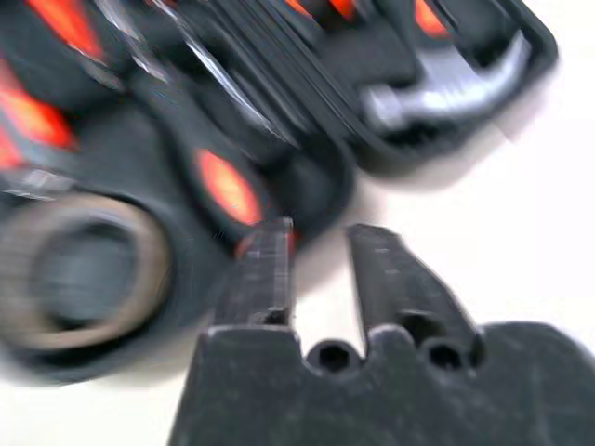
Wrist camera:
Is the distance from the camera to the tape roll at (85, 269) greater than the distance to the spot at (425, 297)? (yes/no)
yes
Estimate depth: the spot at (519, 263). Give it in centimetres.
18.2 cm
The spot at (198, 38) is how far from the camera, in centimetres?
16.9 cm
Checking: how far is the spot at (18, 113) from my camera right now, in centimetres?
14.4 cm
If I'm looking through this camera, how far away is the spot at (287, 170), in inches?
6.3 in
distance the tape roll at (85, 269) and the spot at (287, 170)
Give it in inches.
3.5 in
